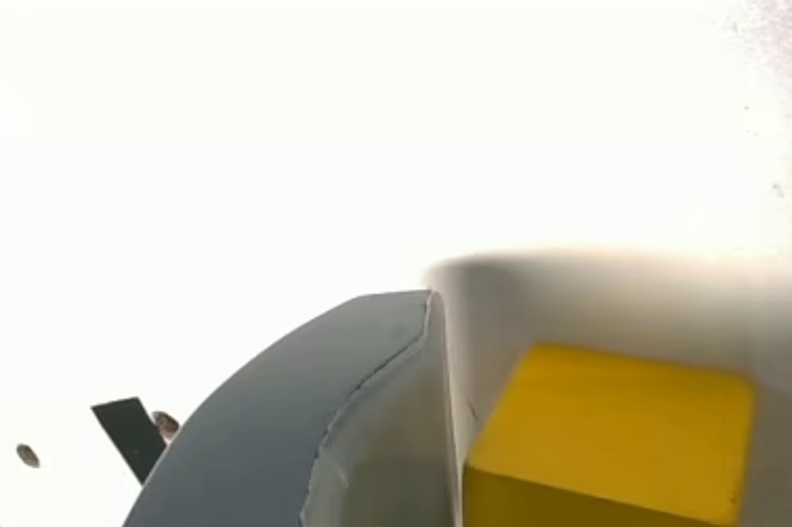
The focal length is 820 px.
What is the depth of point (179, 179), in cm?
16.9
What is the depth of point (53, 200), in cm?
18.6
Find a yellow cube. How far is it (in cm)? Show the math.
Location: (606, 458)
Endpoints: (466, 476), (738, 516)
Apparent size = sqrt((738 - 466)^2 + (516 - 476)^2) = 275 px
Physical size: about 3.8 cm
Distance from the camera = focal length * physical size / apparent size = 820 * 3.8 / 275 = 11.3 cm
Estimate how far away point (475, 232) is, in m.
0.148
